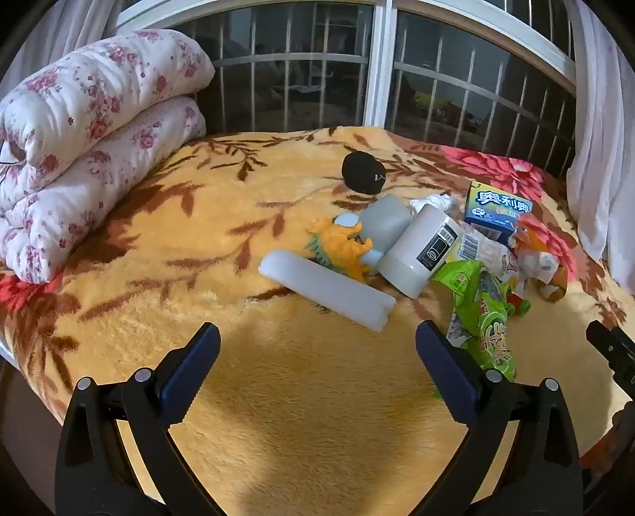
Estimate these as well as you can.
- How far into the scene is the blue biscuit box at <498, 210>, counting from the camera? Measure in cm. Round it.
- 21 cm.
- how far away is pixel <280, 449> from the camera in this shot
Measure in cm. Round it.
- 10 cm.
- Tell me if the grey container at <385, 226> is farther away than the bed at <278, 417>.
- Yes.
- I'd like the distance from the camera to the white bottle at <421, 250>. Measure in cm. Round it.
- 19 cm.
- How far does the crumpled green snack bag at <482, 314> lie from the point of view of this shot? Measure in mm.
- 123 mm.
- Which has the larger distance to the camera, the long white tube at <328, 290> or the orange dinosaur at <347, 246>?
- The orange dinosaur.
